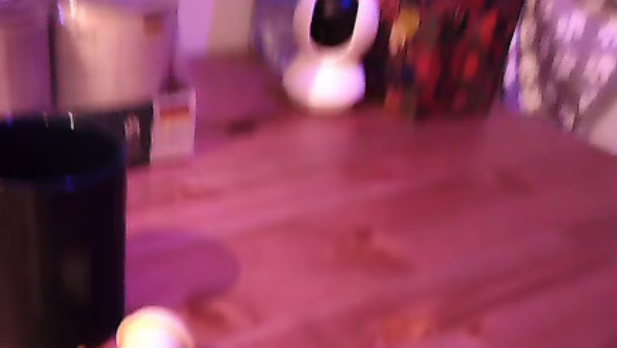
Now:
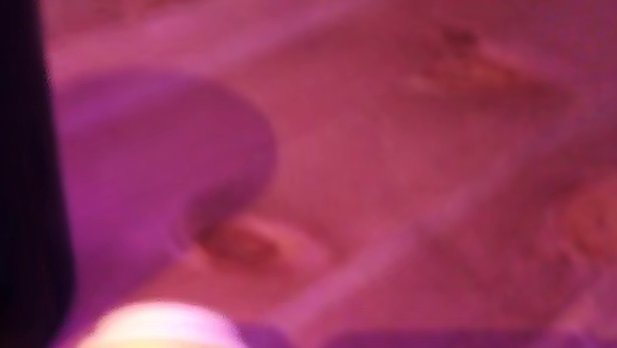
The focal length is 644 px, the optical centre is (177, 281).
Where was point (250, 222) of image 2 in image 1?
[215, 303]
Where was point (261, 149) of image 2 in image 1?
[231, 274]
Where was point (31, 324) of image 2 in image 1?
[102, 323]
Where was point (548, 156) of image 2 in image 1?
[388, 295]
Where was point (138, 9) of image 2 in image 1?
[183, 199]
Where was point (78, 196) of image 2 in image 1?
[132, 283]
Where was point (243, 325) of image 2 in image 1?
[200, 345]
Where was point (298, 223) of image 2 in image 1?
[240, 308]
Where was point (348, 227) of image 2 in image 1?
[265, 313]
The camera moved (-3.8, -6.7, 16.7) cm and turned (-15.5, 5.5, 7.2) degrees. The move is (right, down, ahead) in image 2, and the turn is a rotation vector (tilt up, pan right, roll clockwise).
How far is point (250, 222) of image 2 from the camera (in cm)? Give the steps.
In image 1: (215, 303)
Lens distortion: small
With the camera's turn undone = (215, 303) rotated by (15.5, -5.5, -7.2) degrees = (144, 125)
Shift in x = 144 - 250 = -106 px
Pixels from centre = 144 - 177 = -33 px
Depth = (focal length × move right - pixels from centre × move ahead) / shift = (644 × (-3.8) - (-33) × 16.7) / (-106) = (-2447.2 - (-551.1)) / (-106) = -1896.1 / (-106) = 17.9 cm
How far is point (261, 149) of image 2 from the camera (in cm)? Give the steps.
In image 1: (231, 274)
Lens distortion: small
With the camera's turn undone = (231, 274) rotated by (15.5, -5.5, -7.2) degrees = (157, 92)
Shift in x = 157 - 261 = -104 px
Pixels from centre = 157 - 177 = -20 px
Depth = (focal length × move right - pixels from centre × move ahead) / shift = (644 × (-3.8) - (-20) × 16.7) / (-104) = (-2447.2 - (-334)) / (-104) = -2113.2 / (-104) = 20.3 cm
